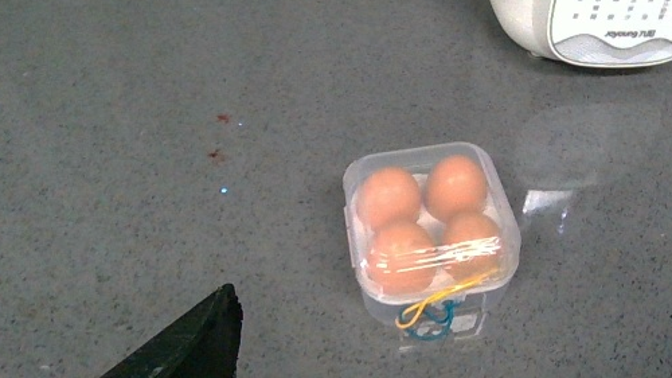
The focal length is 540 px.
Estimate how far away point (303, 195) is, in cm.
40.8
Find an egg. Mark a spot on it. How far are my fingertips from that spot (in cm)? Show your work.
Where the fingertips would meet: pixel (457, 305), depth ≈ 10.2 cm
Egg: pixel (457, 187), depth ≈ 34.1 cm
Ahead = object depth - fingertip depth = 34.1 - 10.2 = 23.9 cm
Right of the fingertips ≈ 2.1 cm
Down from the fingertips ≈ -2.4 cm
Total distance = √(ahead² + right² + down²) = √(23.9² + 2.1² + (-2.4)²) = 24.1 cm
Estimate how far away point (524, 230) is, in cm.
39.4
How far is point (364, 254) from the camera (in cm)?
31.2
